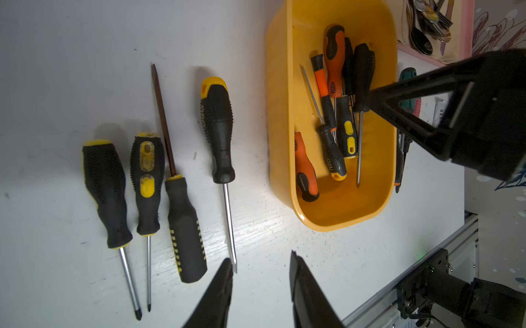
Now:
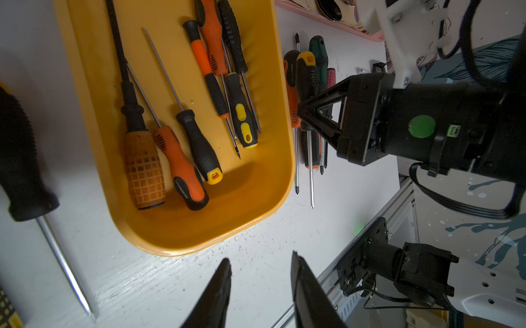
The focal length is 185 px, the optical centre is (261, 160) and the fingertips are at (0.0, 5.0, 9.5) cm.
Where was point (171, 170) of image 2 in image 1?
[296, 167]
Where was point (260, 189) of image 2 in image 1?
[357, 194]
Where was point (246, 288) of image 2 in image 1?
[325, 280]
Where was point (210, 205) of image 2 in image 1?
[318, 200]
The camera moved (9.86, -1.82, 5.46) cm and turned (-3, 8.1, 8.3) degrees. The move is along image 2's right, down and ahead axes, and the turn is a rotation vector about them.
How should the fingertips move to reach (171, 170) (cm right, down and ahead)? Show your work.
Same point in image 1: (296, 167)
Lens distortion: small
Without the rotation = (296, 167) rotated by (3, -8.1, -8.3) degrees = (269, 154)
Parallax in x = 269 − 171 = 98 px
Pixels from centre = 269 − 261 = 8 px
Depth = (focal length × move right − pixels from centre × move ahead) ÷ parallax = (185 × 9.86 − 8 × 5.46) ÷ 98 = (1824.1 − 43.68) ÷ 98 = 1780.42 ÷ 98 = 18.2 cm
Right of the camera = (x − centre x) × depth ÷ focal length = (171 − 261) × 18.2 ÷ 185 = -8.9 cm
Down from the camera = (y − centre y) × depth ÷ focal length = (170 − 160) × 18.2 ÷ 185 = 1.0 cm
From the fingertips = (right, down, depth) − fingertips = (-8.9, 1.0, 18.2) − (0.0, 5.0, 9.5) = (-8.9, -4.0, 8.7) cm
Between the fingers? no
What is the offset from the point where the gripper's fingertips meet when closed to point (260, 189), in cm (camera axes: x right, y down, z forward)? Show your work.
Same point in image 1: (357, 194)
Lens distortion: small
Without the rotation = (357, 194) rotated by (3, -8.1, -8.3) degrees = (328, 171)
Parallax in x = 328 − 260 = 68 px
Pixels from centre = 328 − 261 = 67 px
Depth = (focal length × move right − pixels from centre × move ahead) ÷ parallax = (185 × 9.86 − 67 × 5.46) ÷ 68 = (1824.1 − 365.82) ÷ 68 = 1458.28 ÷ 68 = 21.4 cm
Right of the camera ≈ -0.1 cm
Down from the camera ≈ 3.1 cm
From the fingertips = (right, down, depth) − fingertips = (-0.1, 3.1, 21.4) − (0.0, 5.0, 9.5) = (-0.1, -1.9, 11.9) cm
Between the fingers? no
